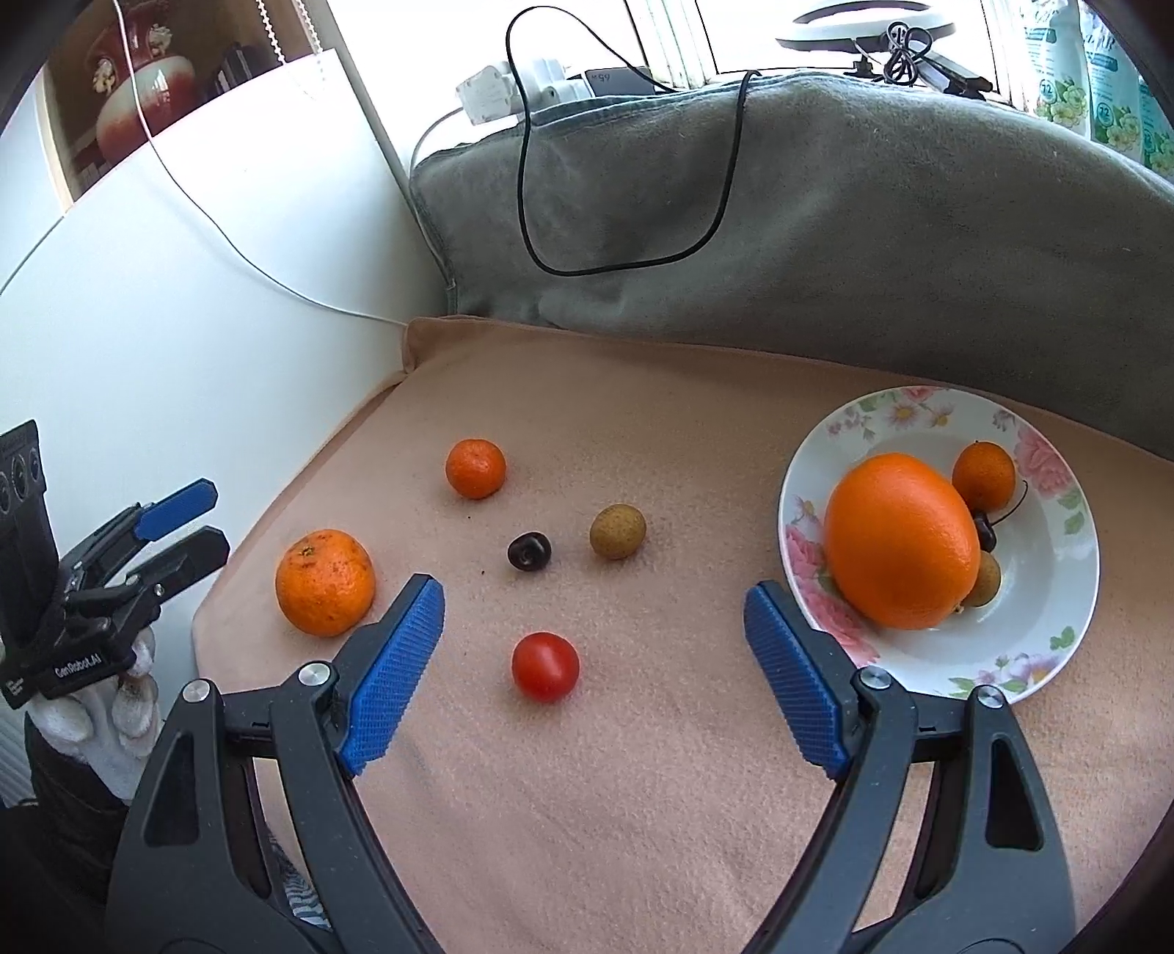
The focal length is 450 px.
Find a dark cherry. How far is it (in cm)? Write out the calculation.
Pixel: (529, 551)
Edge pixels: (507, 552), (552, 552)
Span in pixels = 552 - 507 = 45 px
Actual span ~ 2.5 cm
Depth = focal length * actual span / span in pixels = 450 * 2.5 / 45 = 25.0 cm
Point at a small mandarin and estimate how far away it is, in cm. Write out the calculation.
Pixel: (475, 469)
Edge pixels: (445, 469), (507, 469)
Span in pixels = 507 - 445 = 62 px
Actual span ~ 4.2 cm
Depth = focal length * actual span / span in pixels = 450 * 4.2 / 62 = 30.5 cm
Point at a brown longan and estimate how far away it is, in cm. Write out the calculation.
Pixel: (618, 531)
Edge pixels: (617, 503), (617, 561)
Span in pixels = 561 - 503 = 58 px
Actual span ~ 3.0 cm
Depth = focal length * actual span / span in pixels = 450 * 3.0 / 58 = 23.3 cm
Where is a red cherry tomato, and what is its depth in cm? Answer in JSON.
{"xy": [545, 665], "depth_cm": 18.2}
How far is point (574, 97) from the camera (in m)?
0.258
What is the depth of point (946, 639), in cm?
14.1
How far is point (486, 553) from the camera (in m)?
0.268
